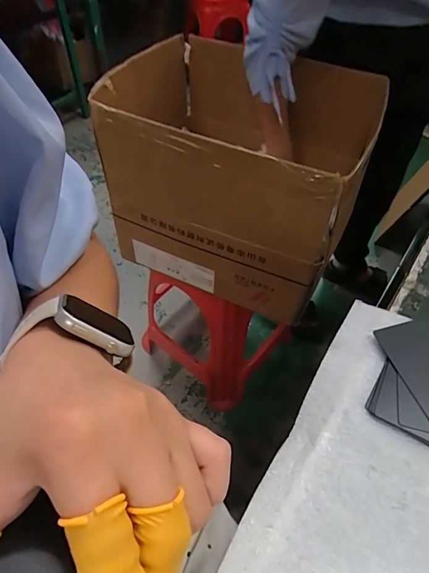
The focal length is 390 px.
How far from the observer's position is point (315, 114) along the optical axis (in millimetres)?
849

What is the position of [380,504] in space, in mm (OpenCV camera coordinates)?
(110, 144, 257)

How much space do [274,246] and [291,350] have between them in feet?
1.972

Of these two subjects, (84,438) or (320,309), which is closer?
(84,438)

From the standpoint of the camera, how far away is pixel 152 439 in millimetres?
140

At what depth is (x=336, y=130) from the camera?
87.1 centimetres

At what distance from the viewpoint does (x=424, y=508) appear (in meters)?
0.254

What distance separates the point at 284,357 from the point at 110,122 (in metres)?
0.795

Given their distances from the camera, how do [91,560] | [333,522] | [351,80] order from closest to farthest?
1. [91,560]
2. [333,522]
3. [351,80]

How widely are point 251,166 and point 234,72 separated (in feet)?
1.116

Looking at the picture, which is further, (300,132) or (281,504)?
(300,132)

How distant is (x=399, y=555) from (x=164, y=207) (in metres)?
0.528

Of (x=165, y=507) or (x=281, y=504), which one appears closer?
(x=165, y=507)

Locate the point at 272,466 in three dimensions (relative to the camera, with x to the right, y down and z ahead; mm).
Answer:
(42, 130, 281)

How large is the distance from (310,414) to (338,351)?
0.063 metres

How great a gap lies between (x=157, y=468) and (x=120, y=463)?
16 millimetres

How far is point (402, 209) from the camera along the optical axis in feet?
4.454

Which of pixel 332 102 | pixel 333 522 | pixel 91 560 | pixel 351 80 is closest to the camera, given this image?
pixel 91 560

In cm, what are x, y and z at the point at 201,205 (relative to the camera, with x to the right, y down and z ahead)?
(-2.0, -12.7, 60.9)

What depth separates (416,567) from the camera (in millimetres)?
237

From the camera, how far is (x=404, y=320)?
13.66 inches

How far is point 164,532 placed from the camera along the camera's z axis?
0.417 feet

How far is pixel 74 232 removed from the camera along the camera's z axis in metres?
0.282
